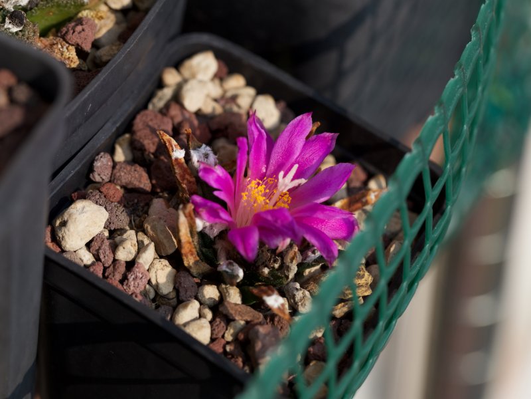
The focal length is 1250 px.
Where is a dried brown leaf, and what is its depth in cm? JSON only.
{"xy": [190, 248], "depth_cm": 32.3}
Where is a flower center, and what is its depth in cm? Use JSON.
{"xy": [265, 195], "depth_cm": 33.2}
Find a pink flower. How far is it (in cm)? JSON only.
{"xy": [279, 191], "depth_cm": 32.4}
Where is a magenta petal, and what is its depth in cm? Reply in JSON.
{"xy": [240, 167], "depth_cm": 32.5}
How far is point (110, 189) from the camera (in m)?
0.342
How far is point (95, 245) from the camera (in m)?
0.328
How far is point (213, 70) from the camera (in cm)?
39.1
